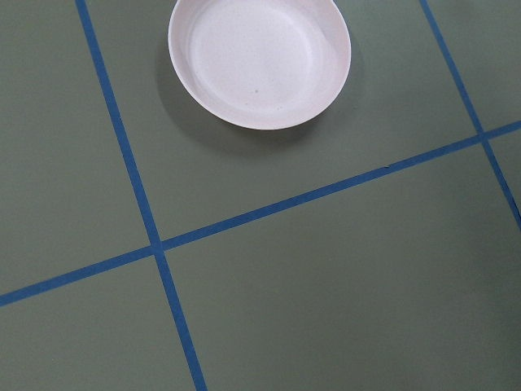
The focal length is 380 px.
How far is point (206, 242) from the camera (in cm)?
39.2
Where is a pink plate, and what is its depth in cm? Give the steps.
Location: (263, 63)
Opposite edges: (173, 64), (349, 64)
Span in pixels = 349 - 173 = 176 px
Physical span ~ 19.2 cm
Depth = focal length * physical span / span in pixels = 380 * 19.2 / 176 = 41.5 cm
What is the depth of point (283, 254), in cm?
40.1
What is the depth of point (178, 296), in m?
0.38
